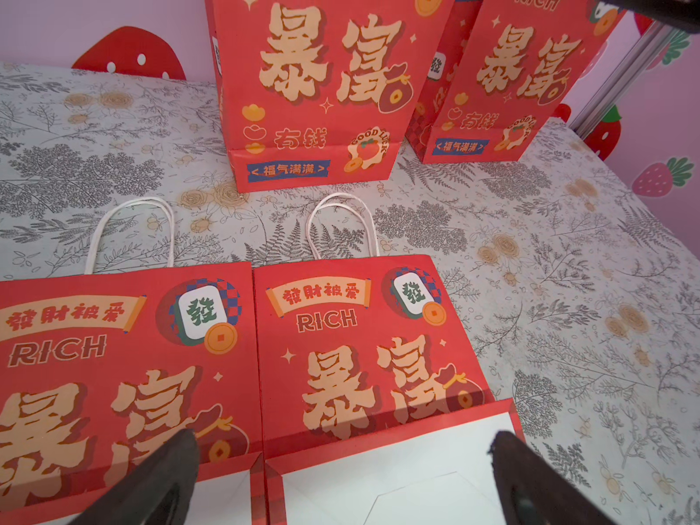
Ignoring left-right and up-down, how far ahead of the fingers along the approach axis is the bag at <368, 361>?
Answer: ~146mm.
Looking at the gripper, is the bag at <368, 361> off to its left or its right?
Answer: Right.
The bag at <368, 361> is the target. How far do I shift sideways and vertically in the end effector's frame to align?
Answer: Right: 13mm; down: 103mm.
